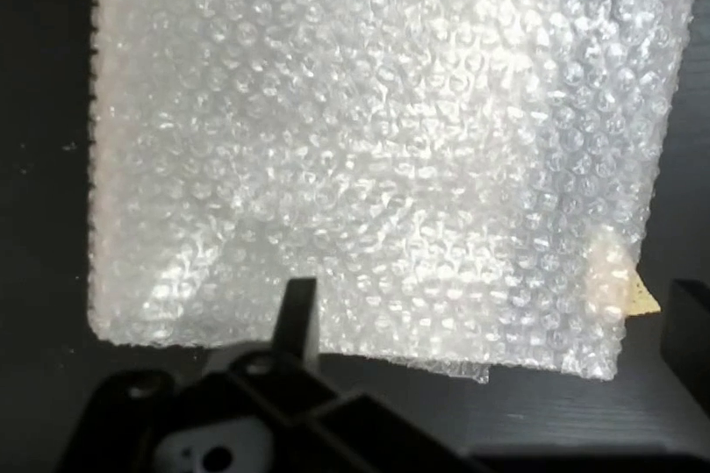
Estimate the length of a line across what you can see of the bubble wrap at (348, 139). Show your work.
Real span ≈ 30.0 cm
Endpoints: (90, 112), (657, 172)
Span in pixels = √((657 − 90)² + (172 − 112)²) = 570 px
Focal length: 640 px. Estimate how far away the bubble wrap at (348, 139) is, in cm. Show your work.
Distance = focal length × real span ÷ span in pixels = 640 × 30.0 ÷ 570 = 33.7 cm
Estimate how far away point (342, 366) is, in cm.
37.7
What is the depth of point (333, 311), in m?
0.358
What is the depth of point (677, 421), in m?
0.367
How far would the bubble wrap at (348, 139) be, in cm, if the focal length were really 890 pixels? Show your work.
Distance = focal length × real span ÷ span in pixels = 890 × 30.0 ÷ 570 = 46.8 cm
